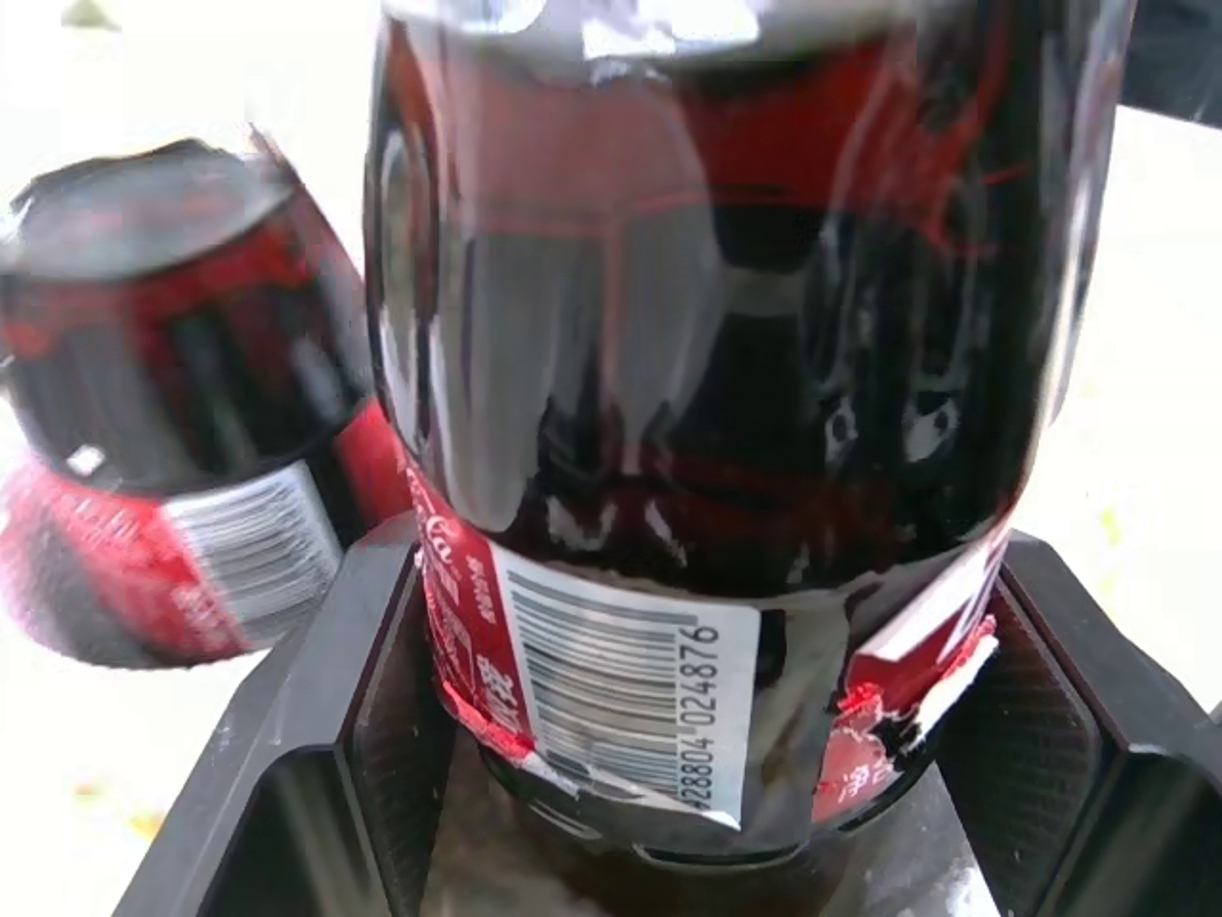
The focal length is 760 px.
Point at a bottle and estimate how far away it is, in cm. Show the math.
Pixel: (201, 469)
Edge pixels: (119, 155), (231, 654)
Size in the image = sqrt((231 - 119)^2 + (654 - 155)^2) = 511 px
Physical size: about 5.6 cm
Distance = focal length * physical size / size in the image = 760 * 5.6 / 511 = 8.3 cm
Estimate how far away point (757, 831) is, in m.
0.063
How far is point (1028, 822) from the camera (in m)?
0.065
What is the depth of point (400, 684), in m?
0.067
